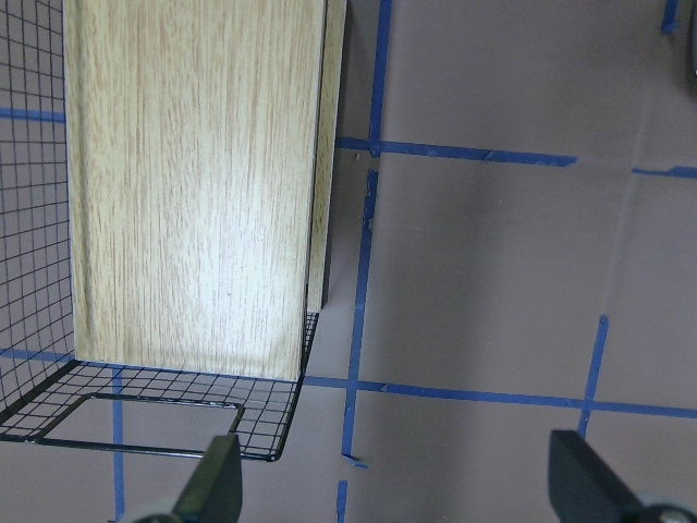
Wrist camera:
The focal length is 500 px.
**Question:** depth from camera for point (x=498, y=248)
Use cm.
**Answer:** ~47.8 cm

**Question:** depth from camera for point (x=404, y=451)
Use cm.
**Answer:** ~52.7 cm

**Question:** depth from camera for point (x=378, y=154)
Use cm.
**Answer:** ~46.0 cm

**Question:** depth from camera for point (x=356, y=120)
Use cm.
**Answer:** ~45.3 cm

**Question:** depth from camera for point (x=173, y=50)
Use cm.
**Answer:** ~29.4 cm

**Question:** depth from camera for point (x=481, y=183)
Use cm.
**Answer:** ~46.5 cm

**Question:** Find the distance between point (x=399, y=27) and point (x=173, y=50). Use cm.
**Answer:** ~21.7 cm

**Question:** What distance separates point (x=399, y=27) from the camera (cm)?
**Answer:** ~43.5 cm

